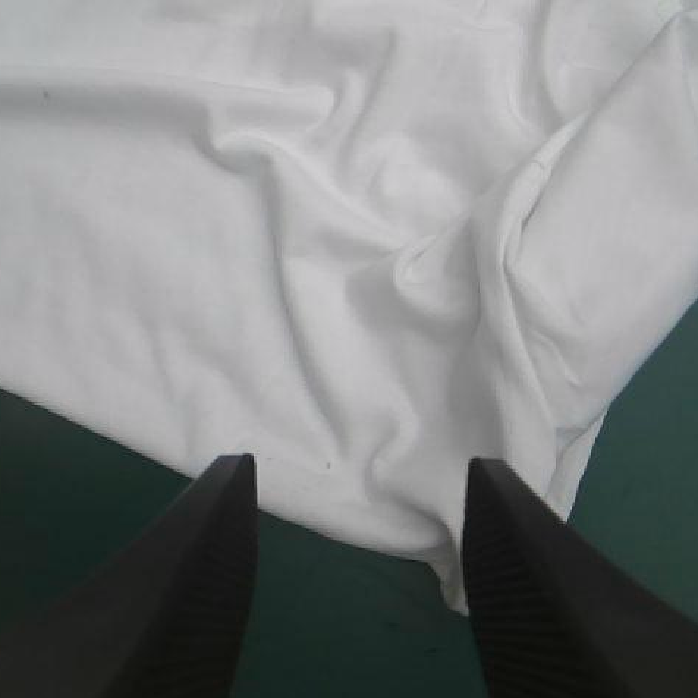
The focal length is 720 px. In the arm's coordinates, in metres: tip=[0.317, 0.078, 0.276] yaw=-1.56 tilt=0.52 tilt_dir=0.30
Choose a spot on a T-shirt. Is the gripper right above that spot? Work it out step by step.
T-shirt: at (471, 295)
Going straight down, the gripper lands at: (422, 453)
Offset right in the picture ≈ 0.020 m
Offset up in the picture ≈ 0.064 m
Picture right, in the arm's axes = (cos(yaw), sin(yaw)) = (cos(-1.56), sin(-1.56)) = (0.011, -1.000)
Picture up, in the arm's axes = (-sin(yaw), cos(yaw)) = (1.000, 0.011)
Move = offset right × picture right + offset up × picture up = 0.020 × (0.011, -1.000) + 0.064 × (1.000, 0.011) = (0.064, -0.019) m
Goal = tip + move = (0.317, 0.078) + (0.064, -0.019) = (0.381, 0.059) m
Length of the move = √(0.064² + (-0.019)²) = 0.067 m
Lined up (within 0.02 m)? 0.067 ≥ 0.02, so no
